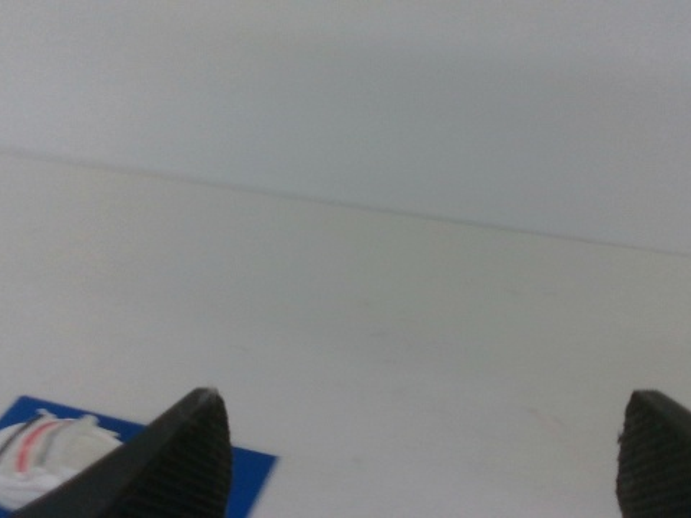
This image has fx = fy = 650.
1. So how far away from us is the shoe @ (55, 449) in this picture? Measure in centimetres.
38.6
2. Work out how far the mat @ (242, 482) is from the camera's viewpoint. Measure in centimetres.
41.8
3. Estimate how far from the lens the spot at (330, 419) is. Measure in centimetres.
45.6
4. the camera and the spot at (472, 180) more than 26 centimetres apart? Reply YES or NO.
YES
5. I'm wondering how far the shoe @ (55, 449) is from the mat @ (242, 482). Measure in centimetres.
11.1
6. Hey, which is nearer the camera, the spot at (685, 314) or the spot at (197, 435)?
spot at (197, 435)
